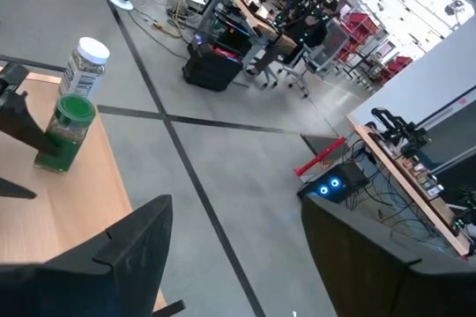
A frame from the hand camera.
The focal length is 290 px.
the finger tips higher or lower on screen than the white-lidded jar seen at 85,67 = lower
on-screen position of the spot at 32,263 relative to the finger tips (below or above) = below
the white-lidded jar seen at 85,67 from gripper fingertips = 40.8 centimeters
